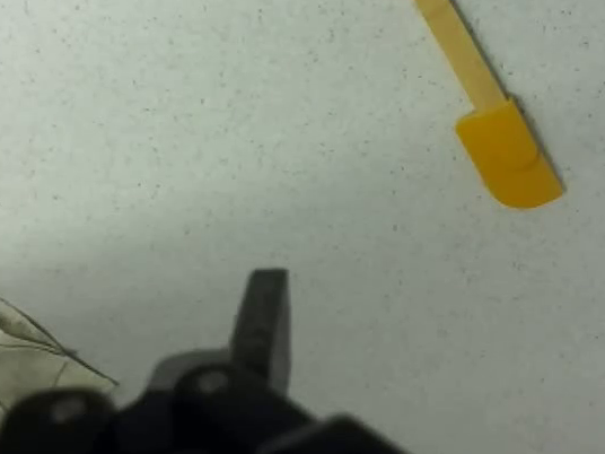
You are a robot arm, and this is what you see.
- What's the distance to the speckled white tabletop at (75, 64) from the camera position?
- About 46.7cm.
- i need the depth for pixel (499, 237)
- About 49.0cm.
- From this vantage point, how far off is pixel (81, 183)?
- About 51.6cm.
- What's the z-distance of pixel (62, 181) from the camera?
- About 51.8cm.
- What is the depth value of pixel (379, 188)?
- About 48.3cm.
